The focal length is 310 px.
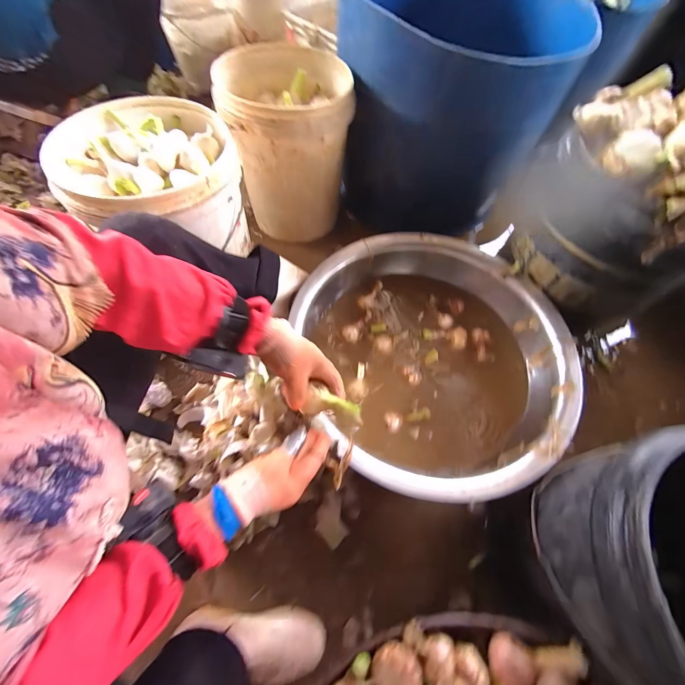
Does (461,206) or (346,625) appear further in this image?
(461,206)

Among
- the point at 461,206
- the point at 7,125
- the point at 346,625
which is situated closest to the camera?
the point at 346,625

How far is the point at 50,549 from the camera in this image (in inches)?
8.94

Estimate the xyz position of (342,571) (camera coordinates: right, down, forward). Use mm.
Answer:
(0, 426, 568)

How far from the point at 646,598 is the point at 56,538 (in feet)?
1.663

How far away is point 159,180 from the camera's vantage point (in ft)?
1.865

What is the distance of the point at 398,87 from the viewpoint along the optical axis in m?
0.687

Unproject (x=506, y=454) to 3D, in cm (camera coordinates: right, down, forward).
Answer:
(31.0, 21.1, 57.7)

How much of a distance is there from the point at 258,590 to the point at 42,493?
0.479 meters

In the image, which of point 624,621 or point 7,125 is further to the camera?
point 7,125

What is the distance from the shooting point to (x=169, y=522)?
32.5 centimetres

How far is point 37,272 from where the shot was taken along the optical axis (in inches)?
8.61

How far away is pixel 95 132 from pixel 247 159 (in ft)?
0.962

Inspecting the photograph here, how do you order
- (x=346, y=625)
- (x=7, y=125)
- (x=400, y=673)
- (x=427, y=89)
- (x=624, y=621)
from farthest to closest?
(x=7, y=125), (x=427, y=89), (x=346, y=625), (x=400, y=673), (x=624, y=621)

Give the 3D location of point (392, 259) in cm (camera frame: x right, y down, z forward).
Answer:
(12.6, -20.7, 76.7)

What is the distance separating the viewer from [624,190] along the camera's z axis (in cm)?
50.7

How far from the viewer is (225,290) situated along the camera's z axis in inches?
14.63

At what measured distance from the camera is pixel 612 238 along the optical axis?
0.547 metres

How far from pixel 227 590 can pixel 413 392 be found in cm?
50.0

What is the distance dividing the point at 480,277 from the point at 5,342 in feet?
2.642

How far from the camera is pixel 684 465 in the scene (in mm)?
517

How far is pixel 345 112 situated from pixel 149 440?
82.5cm
